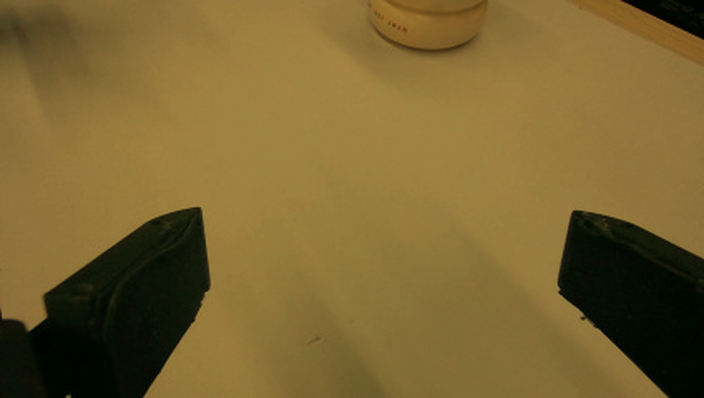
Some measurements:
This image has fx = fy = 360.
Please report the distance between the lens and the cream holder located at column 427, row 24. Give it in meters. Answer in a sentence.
Seen from the camera, the cream holder located at column 427, row 24 lies at a depth of 0.279 m.
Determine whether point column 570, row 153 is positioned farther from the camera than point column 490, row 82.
no
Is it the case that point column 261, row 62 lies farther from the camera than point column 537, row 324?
yes
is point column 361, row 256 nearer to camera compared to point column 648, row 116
yes
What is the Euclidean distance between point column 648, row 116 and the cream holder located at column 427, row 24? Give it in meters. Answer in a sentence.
Going straight from point column 648, row 116 to the cream holder located at column 427, row 24 covers 0.177 m.
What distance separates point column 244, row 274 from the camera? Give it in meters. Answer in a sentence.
The distance from the camera to point column 244, row 274 is 0.189 m.
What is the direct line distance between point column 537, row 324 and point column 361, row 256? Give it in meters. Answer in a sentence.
The distance separating point column 537, row 324 and point column 361, row 256 is roughly 0.094 m.
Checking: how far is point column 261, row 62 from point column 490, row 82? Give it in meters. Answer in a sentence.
Point column 261, row 62 and point column 490, row 82 sit about 0.184 m from each other.
